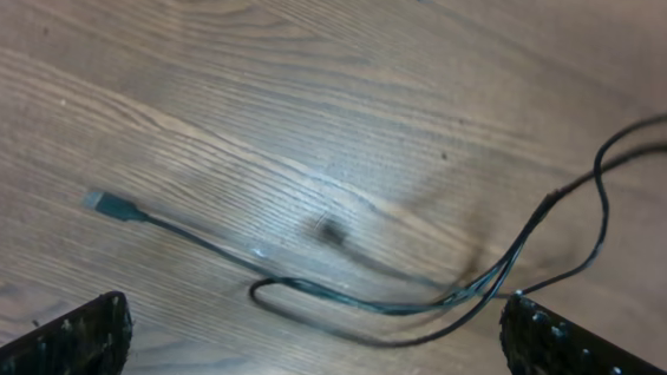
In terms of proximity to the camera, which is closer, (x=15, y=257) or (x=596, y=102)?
(x=15, y=257)

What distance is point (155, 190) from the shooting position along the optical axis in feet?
0.991

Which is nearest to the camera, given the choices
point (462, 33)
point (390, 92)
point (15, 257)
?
point (15, 257)

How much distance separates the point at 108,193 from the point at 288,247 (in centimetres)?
14.9

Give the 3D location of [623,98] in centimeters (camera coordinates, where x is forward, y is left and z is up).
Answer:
(43.4, -32.5, 10.0)

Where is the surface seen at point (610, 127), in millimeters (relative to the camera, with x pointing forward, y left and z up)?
(425, -303, 65)

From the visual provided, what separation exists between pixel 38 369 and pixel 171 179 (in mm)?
258

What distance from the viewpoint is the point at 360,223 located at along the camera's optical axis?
1.121 ft

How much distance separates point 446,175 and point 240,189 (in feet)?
0.631

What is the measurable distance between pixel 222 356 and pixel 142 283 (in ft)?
0.279

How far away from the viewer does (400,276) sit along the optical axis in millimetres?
346

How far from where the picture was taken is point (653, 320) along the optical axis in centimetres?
41.0

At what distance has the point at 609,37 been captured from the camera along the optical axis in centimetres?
44.0

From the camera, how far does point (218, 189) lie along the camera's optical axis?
31.4 cm

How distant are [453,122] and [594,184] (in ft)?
0.566

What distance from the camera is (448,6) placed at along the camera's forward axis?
39.0 centimetres

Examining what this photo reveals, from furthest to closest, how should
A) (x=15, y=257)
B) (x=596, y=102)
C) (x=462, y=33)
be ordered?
(x=596, y=102)
(x=462, y=33)
(x=15, y=257)

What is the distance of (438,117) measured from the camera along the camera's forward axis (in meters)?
0.373

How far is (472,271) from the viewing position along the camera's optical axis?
36.4 cm

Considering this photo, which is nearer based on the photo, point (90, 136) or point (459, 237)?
point (90, 136)

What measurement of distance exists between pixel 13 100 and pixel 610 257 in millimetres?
565

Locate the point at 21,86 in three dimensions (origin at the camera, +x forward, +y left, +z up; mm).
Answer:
(286, 242, 78)

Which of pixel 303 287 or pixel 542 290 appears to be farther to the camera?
pixel 542 290
